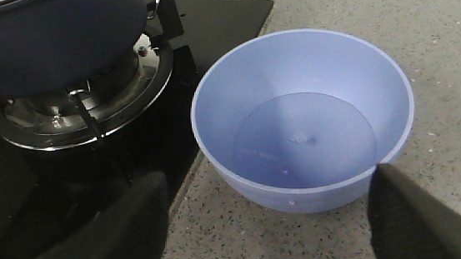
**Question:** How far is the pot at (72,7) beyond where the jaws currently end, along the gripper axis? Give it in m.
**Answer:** About 0.188m.

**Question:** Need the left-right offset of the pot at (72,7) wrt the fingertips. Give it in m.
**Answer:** 0.134m to the left.

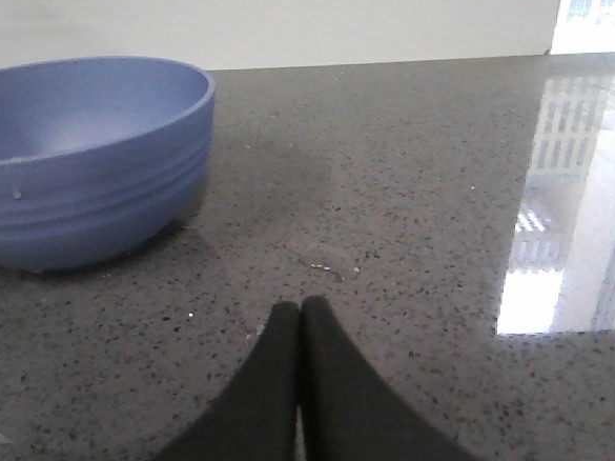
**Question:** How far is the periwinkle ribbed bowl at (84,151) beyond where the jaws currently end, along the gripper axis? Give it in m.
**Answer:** About 0.077m.

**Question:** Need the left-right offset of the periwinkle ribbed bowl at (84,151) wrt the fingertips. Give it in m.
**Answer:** 0.075m to the left.

